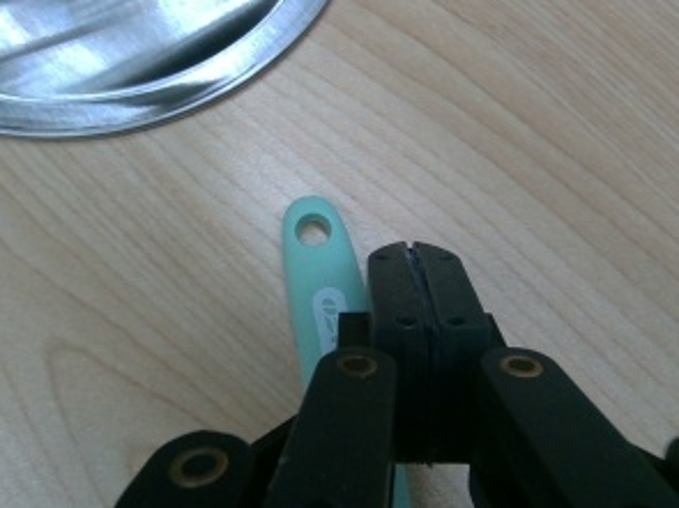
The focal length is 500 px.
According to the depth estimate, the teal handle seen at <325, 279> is 115 mm from the camera.
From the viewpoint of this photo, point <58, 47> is 128 mm away.
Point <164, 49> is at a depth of 128 mm.
